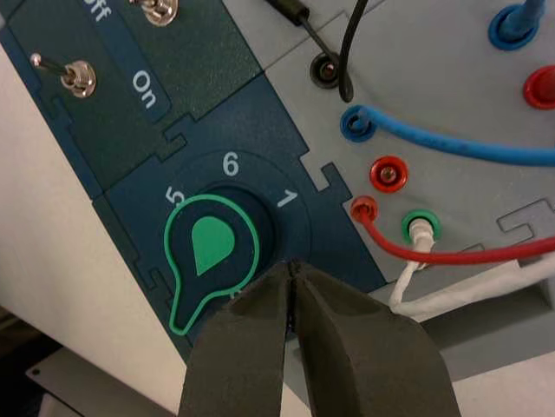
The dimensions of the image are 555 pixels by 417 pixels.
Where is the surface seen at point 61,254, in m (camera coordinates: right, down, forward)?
(-0.183, 0.038, 0.305)

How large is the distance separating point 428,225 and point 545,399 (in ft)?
0.454

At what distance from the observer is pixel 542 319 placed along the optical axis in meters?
0.140

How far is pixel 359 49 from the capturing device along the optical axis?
0.469 ft

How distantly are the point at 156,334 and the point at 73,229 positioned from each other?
0.110 meters

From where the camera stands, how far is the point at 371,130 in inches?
5.76

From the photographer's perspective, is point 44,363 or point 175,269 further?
point 44,363

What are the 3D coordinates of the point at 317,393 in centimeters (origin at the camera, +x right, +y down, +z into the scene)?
(1.1, 5.3, 10.5)

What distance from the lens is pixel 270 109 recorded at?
15.8cm

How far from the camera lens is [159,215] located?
0.181 meters

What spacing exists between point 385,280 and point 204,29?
132 millimetres

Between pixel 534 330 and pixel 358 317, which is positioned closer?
pixel 358 317

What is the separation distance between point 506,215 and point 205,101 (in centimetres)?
13.1

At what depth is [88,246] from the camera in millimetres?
295

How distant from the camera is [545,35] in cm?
12.6

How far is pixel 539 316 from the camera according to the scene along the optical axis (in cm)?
14.0

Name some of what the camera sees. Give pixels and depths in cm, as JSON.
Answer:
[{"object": "knob", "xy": [209, 248], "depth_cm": 15.3}]

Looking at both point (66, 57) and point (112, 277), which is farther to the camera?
point (112, 277)
